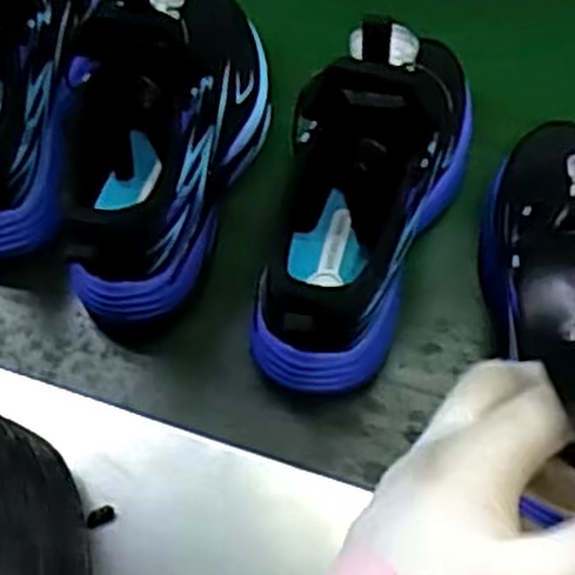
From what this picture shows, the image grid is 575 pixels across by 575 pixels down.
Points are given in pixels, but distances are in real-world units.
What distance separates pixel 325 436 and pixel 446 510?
196 millimetres

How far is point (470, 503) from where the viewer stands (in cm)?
26.6

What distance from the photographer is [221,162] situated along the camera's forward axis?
0.51 metres

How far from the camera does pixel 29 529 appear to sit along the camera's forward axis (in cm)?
34.8

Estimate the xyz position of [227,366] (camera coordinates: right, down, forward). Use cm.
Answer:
(-3.2, 4.2, 49.0)

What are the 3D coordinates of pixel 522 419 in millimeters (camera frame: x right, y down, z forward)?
(75, 42, 289)

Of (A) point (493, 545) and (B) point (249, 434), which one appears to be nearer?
(A) point (493, 545)

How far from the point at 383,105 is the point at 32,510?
23.4 centimetres

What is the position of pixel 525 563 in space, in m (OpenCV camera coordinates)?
(0.067, 0.077, 0.253)

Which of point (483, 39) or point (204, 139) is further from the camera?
point (483, 39)

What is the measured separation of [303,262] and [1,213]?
0.17m

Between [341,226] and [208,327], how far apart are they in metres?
0.10

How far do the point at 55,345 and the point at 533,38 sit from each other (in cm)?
36.0

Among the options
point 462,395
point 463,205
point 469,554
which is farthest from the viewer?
point 463,205

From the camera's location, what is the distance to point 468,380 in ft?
1.06

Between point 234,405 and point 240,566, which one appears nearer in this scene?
point 240,566

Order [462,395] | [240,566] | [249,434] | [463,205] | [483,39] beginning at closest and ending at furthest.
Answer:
[462,395], [240,566], [249,434], [463,205], [483,39]

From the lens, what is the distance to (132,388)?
18.89 inches

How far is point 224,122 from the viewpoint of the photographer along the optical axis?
1.662 ft

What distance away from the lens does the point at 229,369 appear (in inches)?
19.27

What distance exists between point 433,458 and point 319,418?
0.618 feet

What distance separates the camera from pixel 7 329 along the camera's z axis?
50.5 centimetres

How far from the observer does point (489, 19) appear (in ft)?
2.03
